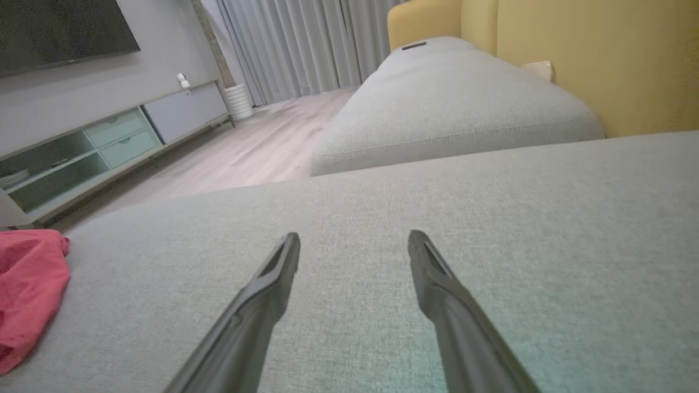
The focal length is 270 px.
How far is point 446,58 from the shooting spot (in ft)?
3.345

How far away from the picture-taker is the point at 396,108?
58.7cm

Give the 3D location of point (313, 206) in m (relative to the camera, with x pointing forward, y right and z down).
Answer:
(0.278, -0.038, -0.013)

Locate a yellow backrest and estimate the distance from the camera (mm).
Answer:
(600, 60), 469 mm

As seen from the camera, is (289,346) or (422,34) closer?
(289,346)

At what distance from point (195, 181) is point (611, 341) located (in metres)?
1.953

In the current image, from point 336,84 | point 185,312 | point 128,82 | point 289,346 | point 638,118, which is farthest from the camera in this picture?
point 336,84

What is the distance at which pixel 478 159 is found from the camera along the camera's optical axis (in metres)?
0.298

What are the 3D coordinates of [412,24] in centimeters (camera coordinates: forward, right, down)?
(230.4, 53.7, -168.8)

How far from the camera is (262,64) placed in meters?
3.548

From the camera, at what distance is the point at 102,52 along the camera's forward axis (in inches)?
77.36

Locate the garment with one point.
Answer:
(27,289)

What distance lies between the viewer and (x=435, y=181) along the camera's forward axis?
0.877 feet

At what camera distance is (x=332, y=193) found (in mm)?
296

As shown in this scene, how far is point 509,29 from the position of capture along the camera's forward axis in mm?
992

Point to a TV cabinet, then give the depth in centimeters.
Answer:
[109,142], 176.3 centimeters

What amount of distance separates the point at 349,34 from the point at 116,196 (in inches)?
115.33

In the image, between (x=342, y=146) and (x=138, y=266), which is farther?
(x=342, y=146)

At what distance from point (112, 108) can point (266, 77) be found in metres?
1.995

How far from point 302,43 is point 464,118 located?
11.641 ft
